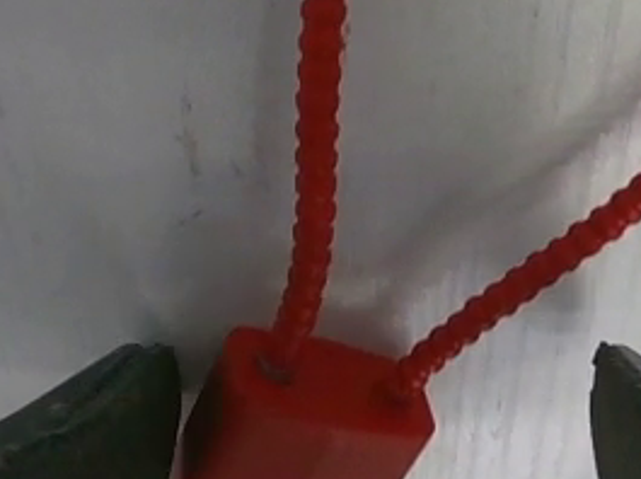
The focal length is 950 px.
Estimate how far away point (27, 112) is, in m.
0.13
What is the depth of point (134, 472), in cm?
12.7
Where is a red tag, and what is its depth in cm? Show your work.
Pixel: (289, 468)
Edge pixels: (188, 421), (404, 471)
Span in pixels = √((404 - 188)² + (471 - 421)²) = 222 px
Actual span ≈ 3.4 cm
Distance = focal length · actual span / span in pixels = 950 · 3.4 / 222 = 14.5 cm
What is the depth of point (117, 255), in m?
0.14
